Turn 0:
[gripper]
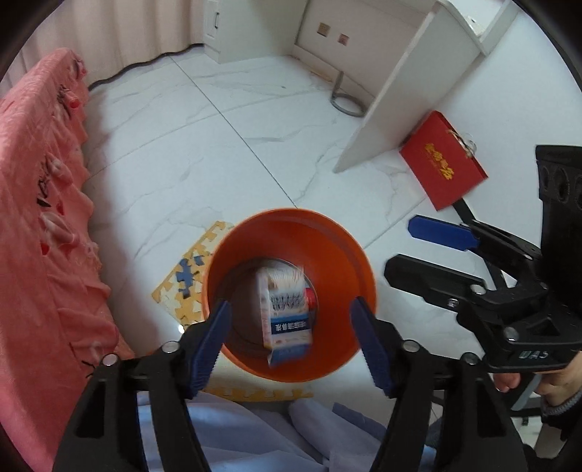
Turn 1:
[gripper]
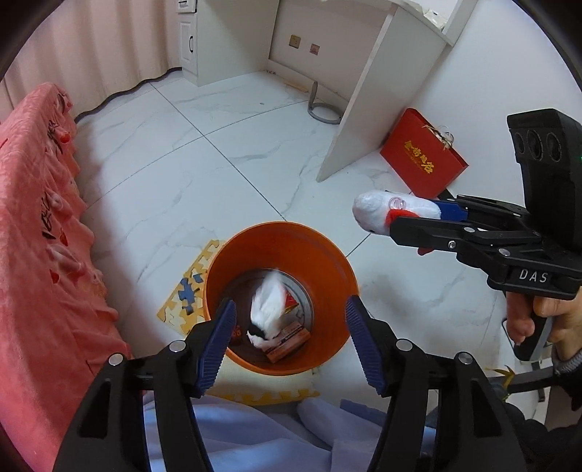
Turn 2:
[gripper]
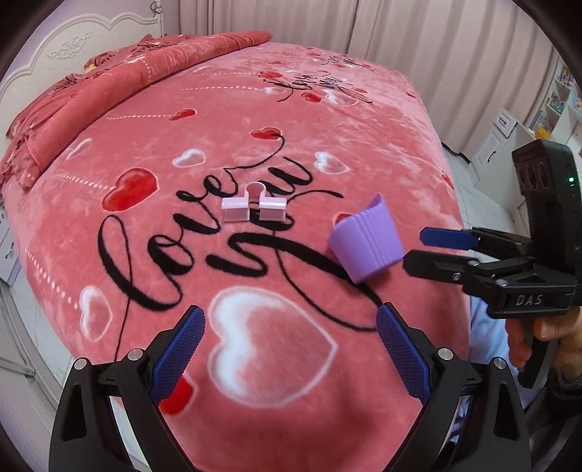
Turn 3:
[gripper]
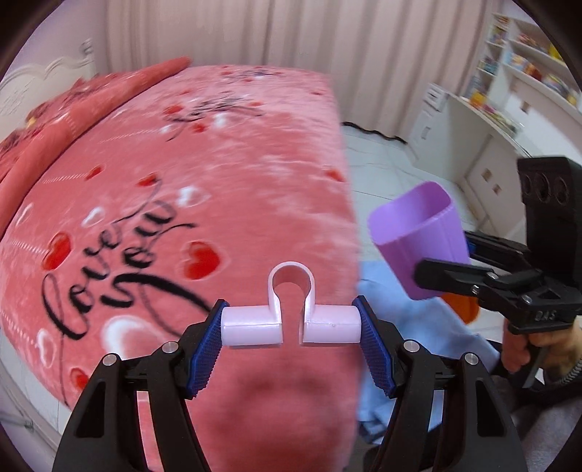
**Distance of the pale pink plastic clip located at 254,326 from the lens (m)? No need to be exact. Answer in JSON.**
{"answer_m": 0.09}

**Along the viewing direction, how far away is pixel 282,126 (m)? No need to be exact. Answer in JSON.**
{"answer_m": 0.50}

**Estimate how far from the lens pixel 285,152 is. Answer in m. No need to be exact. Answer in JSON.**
{"answer_m": 0.43}

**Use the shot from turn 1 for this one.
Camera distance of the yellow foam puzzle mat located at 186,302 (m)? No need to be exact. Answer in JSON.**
{"answer_m": 0.58}

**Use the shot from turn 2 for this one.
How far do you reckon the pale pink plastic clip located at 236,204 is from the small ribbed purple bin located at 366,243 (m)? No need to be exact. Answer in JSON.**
{"answer_m": 0.13}

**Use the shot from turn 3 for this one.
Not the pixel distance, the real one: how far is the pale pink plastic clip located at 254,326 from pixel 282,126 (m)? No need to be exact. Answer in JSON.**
{"answer_m": 0.53}

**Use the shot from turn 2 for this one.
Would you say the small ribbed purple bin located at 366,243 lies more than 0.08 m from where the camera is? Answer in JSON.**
{"answer": true}

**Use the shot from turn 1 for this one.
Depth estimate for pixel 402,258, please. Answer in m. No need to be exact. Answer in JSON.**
{"answer_m": 0.78}

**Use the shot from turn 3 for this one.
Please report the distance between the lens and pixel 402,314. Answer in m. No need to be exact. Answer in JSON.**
{"answer_m": 0.25}

